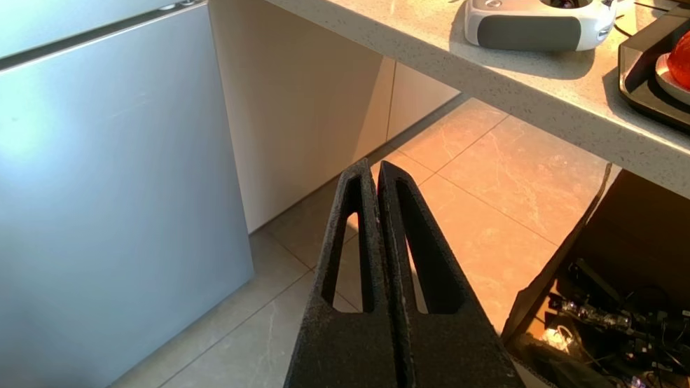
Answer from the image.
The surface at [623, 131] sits 43 centimeters from the camera.
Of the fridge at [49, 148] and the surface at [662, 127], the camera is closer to the surface at [662, 127].
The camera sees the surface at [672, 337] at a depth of 108 centimeters.
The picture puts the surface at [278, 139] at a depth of 113 centimeters.
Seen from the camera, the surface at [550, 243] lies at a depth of 136 centimeters.
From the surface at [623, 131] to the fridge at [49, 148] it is 74 centimeters.
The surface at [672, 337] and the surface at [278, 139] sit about 106 centimeters from each other.
